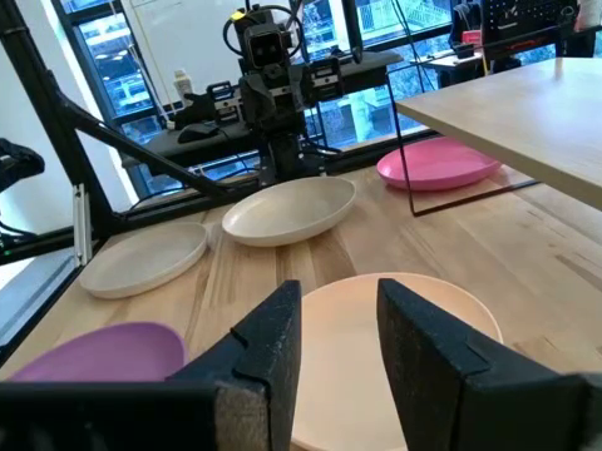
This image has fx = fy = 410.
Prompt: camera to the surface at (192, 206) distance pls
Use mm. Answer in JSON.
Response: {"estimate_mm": 767}

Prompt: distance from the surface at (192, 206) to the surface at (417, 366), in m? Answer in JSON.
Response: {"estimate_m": 0.729}

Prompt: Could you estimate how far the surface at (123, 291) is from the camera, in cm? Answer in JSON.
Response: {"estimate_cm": 51.4}

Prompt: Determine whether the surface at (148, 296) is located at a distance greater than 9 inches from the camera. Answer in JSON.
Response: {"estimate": true}

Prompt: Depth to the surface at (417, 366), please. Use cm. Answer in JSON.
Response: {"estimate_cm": 7.7}

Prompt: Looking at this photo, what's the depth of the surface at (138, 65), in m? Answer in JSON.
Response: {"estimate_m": 3.155}

